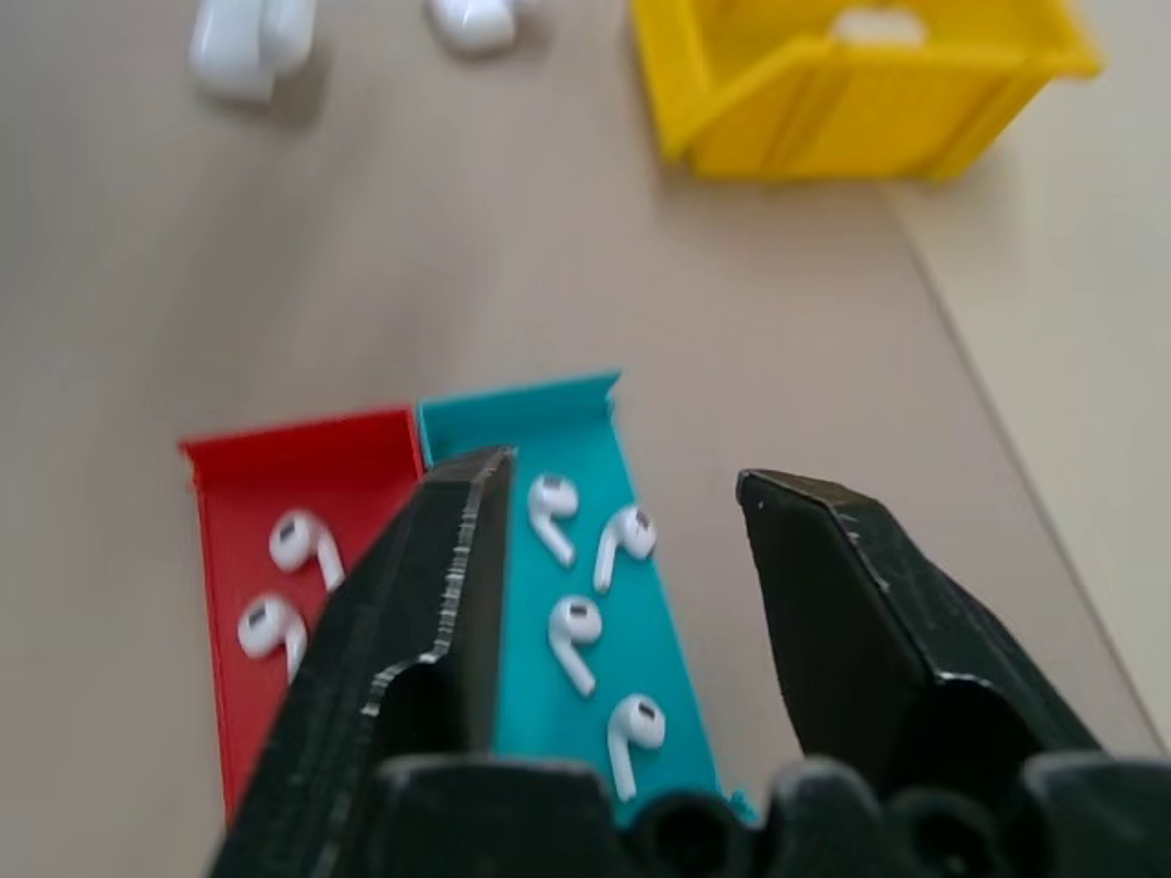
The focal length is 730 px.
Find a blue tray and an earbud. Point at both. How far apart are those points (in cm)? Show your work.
Blue tray: at (558, 428), depth ≈ 26.2 cm
Earbud: at (632, 529), depth ≈ 24.7 cm
Offset across the image ≈ 4.3 cm
Depth offset = 26.2 - 24.7 = 1.5 cm
Straight-line distance = √(offset across the image² + depth offset²) = √(4.3² + 1.5²) = 4.6 cm
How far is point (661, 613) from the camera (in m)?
0.245
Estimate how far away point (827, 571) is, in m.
0.075
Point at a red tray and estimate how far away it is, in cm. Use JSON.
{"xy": [352, 467], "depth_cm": 24.0}
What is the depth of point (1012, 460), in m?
0.297
